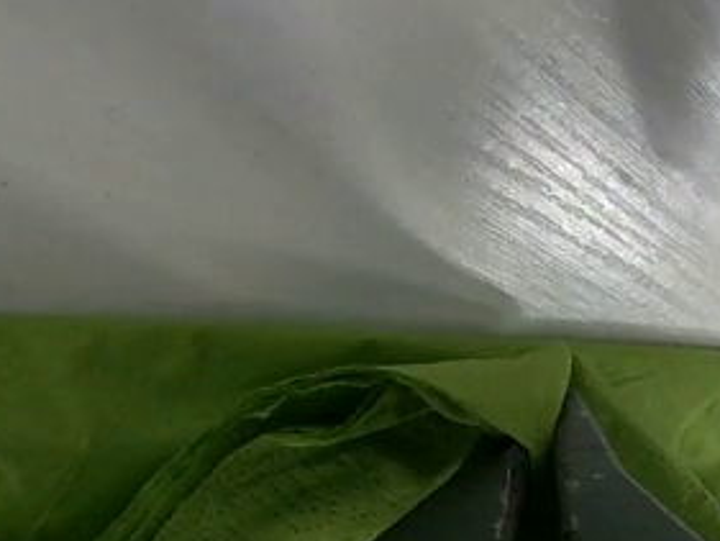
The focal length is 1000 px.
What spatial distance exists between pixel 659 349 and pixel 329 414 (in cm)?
6.7

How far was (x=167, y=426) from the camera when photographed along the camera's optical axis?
128 millimetres

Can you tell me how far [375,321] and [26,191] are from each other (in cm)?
4.9

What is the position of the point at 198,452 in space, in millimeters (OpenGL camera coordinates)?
(-20, -23, -130)

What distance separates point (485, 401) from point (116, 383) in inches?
1.77

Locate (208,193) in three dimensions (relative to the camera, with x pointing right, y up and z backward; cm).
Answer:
(-1.6, 0.9, -11.6)

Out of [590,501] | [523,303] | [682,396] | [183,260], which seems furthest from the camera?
[682,396]

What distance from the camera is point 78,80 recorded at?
0.103m

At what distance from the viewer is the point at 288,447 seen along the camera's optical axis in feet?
0.437

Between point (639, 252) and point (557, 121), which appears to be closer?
point (557, 121)

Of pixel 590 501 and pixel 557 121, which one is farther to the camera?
pixel 557 121

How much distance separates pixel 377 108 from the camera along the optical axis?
119 millimetres

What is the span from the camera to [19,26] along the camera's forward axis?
0.322 ft

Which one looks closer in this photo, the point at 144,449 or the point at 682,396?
the point at 144,449

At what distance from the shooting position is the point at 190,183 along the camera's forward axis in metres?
0.114

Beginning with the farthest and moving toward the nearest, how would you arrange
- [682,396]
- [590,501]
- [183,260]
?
1. [682,396]
2. [183,260]
3. [590,501]

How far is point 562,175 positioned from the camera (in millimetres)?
137

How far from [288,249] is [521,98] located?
0.035m

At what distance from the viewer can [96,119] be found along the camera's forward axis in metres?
0.106

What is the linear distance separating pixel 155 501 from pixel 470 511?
0.050 metres

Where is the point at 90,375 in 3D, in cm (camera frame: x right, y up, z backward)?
(-3.0, -1.2, -12.0)

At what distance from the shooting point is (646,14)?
12.8 cm

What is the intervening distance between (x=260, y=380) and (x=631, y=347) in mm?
69
